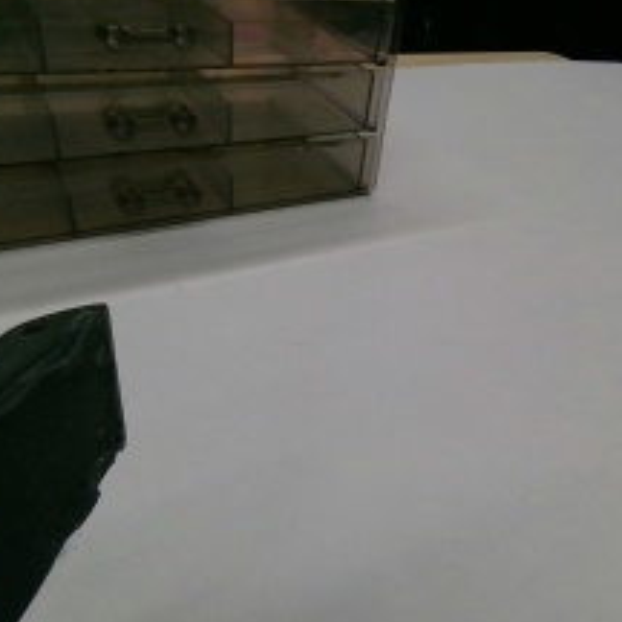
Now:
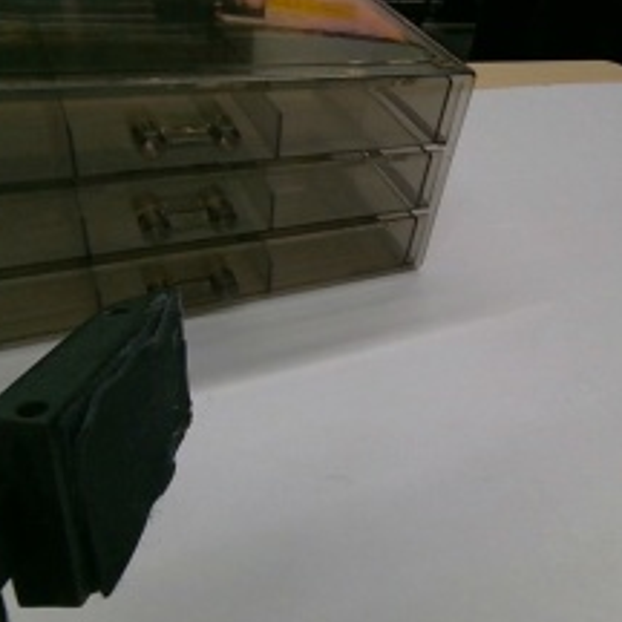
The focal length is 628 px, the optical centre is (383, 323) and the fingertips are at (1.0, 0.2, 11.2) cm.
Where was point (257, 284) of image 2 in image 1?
[220, 201]
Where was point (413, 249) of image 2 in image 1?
[364, 174]
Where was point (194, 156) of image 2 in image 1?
[154, 57]
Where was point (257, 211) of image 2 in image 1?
[215, 123]
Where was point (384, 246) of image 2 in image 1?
[337, 171]
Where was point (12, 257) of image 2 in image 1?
out of view
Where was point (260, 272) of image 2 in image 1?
[222, 189]
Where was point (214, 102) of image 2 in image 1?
[170, 5]
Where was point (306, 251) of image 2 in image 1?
[264, 171]
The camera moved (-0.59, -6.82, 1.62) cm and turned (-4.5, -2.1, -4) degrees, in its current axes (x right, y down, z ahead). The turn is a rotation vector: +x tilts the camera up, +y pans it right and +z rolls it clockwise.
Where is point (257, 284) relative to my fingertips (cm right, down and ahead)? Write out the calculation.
In image 1: (220, 201)
Lens distortion: small
Without the rotation = (220, 201) rotated by (4.5, 2.1, 4) degrees = (252, 140)
Disparity in y = 140 - 284 = -144 px
Pixels from centre = 140 - 323 = -183 px
Depth = (focal length * move down - pixels from centre * move ahead) / disparity = (628 * (-6.82) - (-183) * 1.62) / (-144) = (-4282.96 - (-296.46)) / (-144) = -3986.5 / (-144) = 27.7 cm
Right of the camera = (x - centre x) * depth / focal length = (257 - 383) * 27.7 / 628 = -5.6 cm
Down from the camera = (y - centre y) * depth / focal length = (284 - 323) * 27.7 / 628 = -1.7 cm
Offset = (right, down, depth) - fingertips = (-5.6, -1.7, 27.7) - (1.0, 0.2, 11.2) = (-6.6, -1.9, 16.5) cm
Between the fingers? no
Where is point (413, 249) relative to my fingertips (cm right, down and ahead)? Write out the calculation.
In image 1: (364, 174)
Lens distortion: small
Without the rotation = (364, 174) rotated by (4.5, 2.1, 4) degrees = (399, 121)
Disparity in y = 121 - 249 = -128 px
Pixels from centre = 121 - 323 = -202 px
Depth = (focal length * move down - pixels from centre * move ahead) / disparity = (628 * (-6.82) - (-202) * 1.62) / (-128) = (-4282.96 - (-327.24)) / (-128) = -3955.72 / (-128) = 30.9 cm
Right of the camera = (x - centre x) * depth / focal length = (413 - 383) * 30.9 / 628 = 1.5 cm
Down from the camera = (y - centre y) * depth / focal length = (249 - 323) * 30.9 / 628 = -3.6 cm
Offset = (right, down, depth) - fingertips = (1.5, -3.6, 30.9) - (1.0, 0.2, 11.2) = (0.5, -3.8, 19.7) cm
Between the fingers? no
